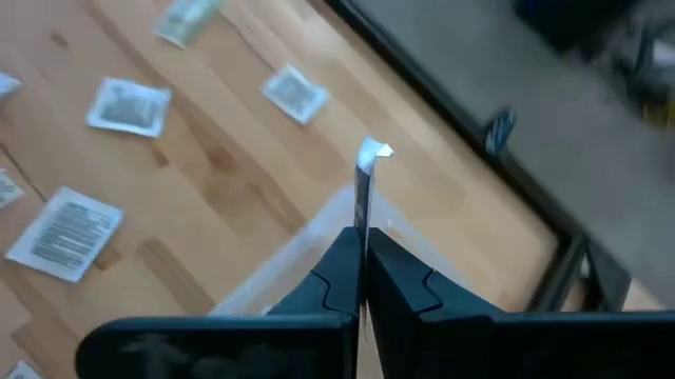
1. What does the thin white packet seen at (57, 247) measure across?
From the image, the width of the thin white packet seen at (57, 247) is estimated at 4.9cm.
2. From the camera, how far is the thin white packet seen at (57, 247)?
The camera sees the thin white packet seen at (57, 247) at a depth of 23.6cm.
